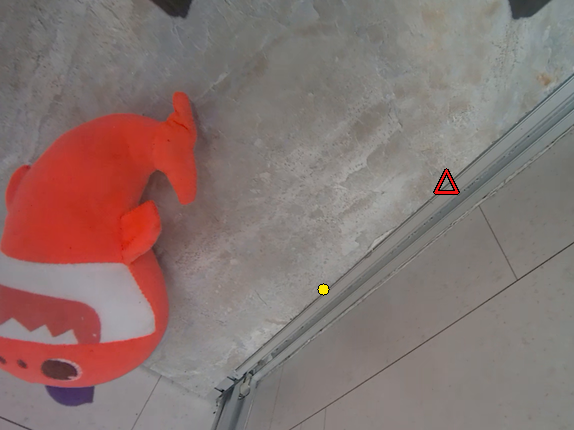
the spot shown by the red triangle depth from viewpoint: 22.7 cm.
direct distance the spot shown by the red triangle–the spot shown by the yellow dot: 13.9 cm.
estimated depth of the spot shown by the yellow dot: 30.3 cm.
